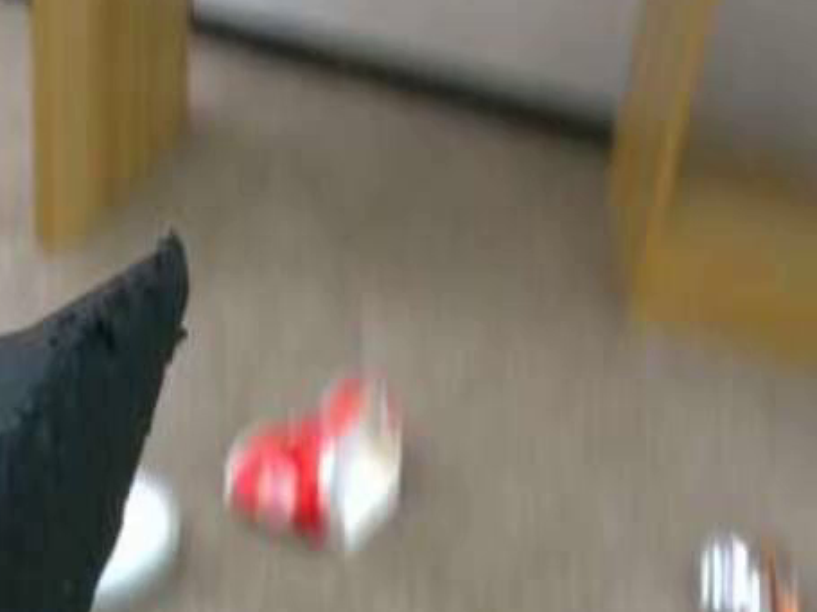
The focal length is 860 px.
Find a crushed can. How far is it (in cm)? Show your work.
Pixel: (315, 478)
Edges: (250, 519), (400, 435)
Size in the image = √((400 − 250)² + (519 − 435)²) = 172 px
Real size ≈ 13.3 cm
Depth = focal length × real size ÷ size in the image = 860 × 13.3 ÷ 172 = 66.5 cm
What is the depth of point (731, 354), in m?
1.03
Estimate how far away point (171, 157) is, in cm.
112.4
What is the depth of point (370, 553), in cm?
68.1
